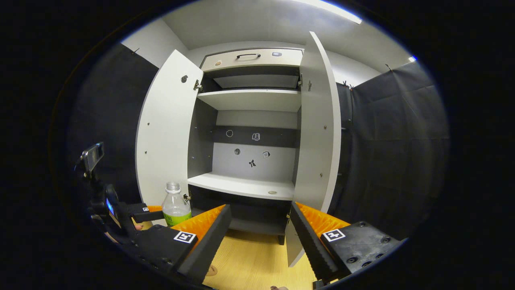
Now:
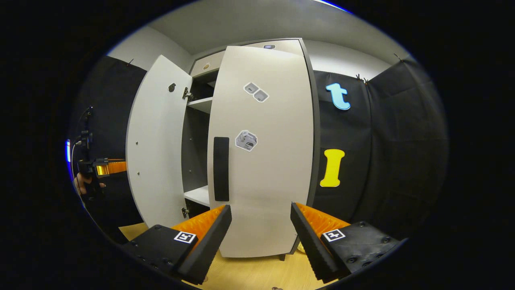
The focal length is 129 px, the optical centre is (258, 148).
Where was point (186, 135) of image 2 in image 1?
[193, 124]
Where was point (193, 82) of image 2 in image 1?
[203, 76]
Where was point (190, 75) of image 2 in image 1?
[201, 69]
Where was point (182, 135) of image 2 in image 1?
[189, 123]
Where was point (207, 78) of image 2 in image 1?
[216, 74]
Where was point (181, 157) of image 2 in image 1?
[187, 144]
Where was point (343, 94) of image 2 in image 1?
hidden
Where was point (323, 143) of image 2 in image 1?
hidden
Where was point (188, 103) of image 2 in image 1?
[198, 94]
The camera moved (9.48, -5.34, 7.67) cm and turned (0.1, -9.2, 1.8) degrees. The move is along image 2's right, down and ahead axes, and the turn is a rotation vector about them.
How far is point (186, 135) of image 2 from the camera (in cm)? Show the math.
Same point in image 1: (193, 124)
Lens distortion: too large to triangulate
Depth ≈ 49.8 cm
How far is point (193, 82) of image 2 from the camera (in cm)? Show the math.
Same point in image 1: (203, 76)
Lens distortion: too large to triangulate
Depth ≈ 47.4 cm
